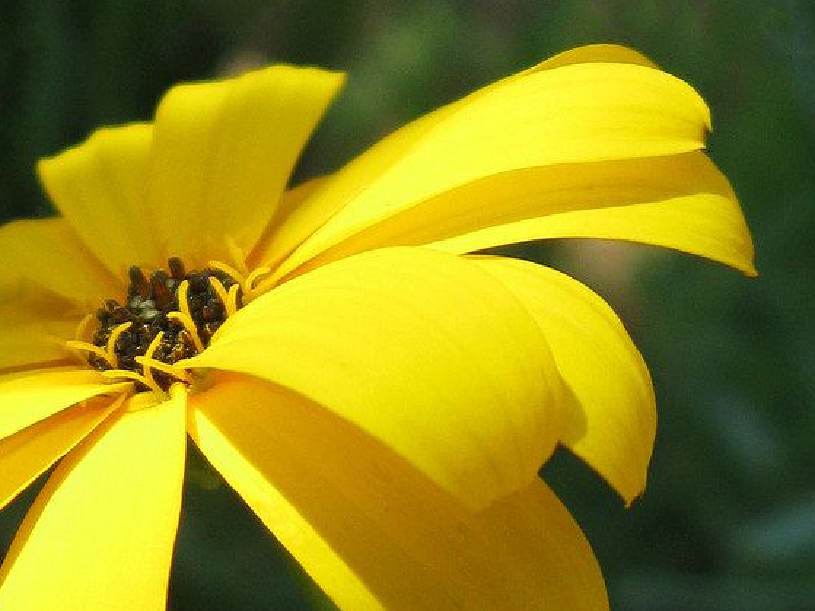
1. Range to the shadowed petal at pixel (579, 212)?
~117 millimetres.
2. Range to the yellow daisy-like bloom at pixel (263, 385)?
~118 millimetres.
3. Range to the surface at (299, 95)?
~140 millimetres.
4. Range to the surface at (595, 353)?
~109 millimetres.
